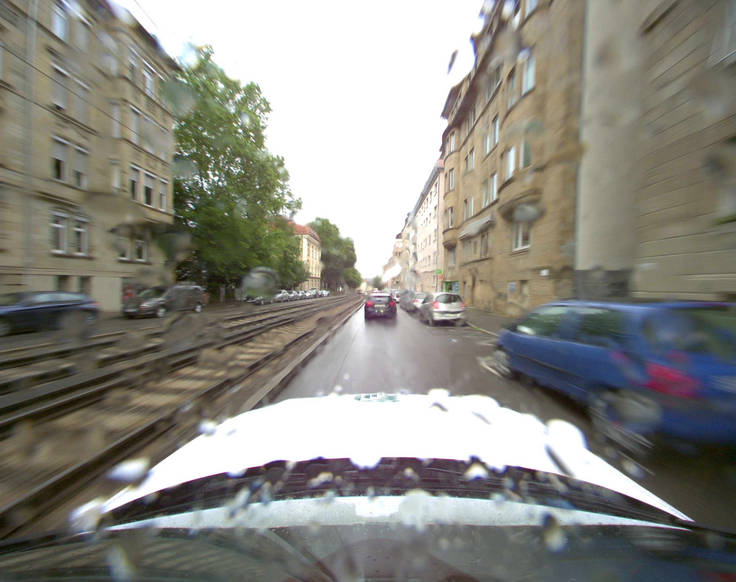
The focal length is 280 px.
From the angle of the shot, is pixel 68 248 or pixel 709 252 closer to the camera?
pixel 709 252

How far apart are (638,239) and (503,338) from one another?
5.55 meters

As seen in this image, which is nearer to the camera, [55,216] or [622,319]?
[622,319]

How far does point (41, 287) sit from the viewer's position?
13.2 m

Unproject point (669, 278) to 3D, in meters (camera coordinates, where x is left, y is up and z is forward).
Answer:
(-6.81, 0.24, 6.33)

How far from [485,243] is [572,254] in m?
7.36

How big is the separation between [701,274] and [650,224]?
5.55ft

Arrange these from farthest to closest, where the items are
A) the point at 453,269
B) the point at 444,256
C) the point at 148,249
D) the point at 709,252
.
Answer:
the point at 444,256
the point at 453,269
the point at 148,249
the point at 709,252

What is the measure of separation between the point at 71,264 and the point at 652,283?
24.1 m

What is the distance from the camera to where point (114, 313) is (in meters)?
15.8

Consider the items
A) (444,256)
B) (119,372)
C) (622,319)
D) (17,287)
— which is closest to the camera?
(622,319)

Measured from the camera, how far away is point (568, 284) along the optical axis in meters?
10.2

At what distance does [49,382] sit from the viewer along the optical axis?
4.46 meters

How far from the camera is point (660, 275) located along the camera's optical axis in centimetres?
653

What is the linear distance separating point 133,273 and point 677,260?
84.3ft

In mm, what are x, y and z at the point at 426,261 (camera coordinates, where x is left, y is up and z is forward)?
(-7584, 4015, 39346)

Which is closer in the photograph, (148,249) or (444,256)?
(148,249)

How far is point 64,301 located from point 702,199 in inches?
788

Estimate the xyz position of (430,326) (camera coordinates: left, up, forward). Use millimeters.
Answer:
(-2476, -1588, 11996)

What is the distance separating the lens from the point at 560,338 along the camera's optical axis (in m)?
3.50

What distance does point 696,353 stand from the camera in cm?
237

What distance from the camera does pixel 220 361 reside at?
6016 millimetres

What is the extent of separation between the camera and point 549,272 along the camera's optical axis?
35.3 ft
